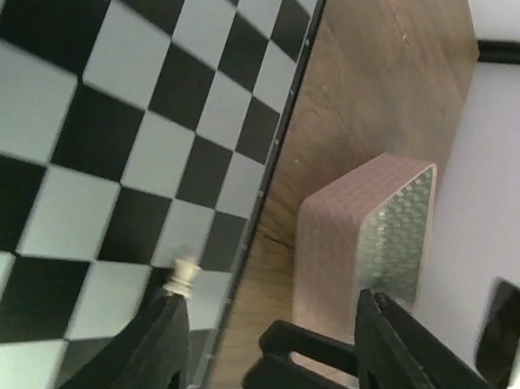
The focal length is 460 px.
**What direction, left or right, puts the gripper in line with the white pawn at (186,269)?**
left

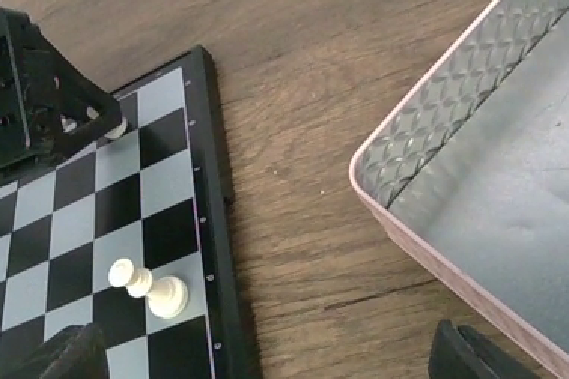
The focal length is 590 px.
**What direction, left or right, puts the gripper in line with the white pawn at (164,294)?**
left

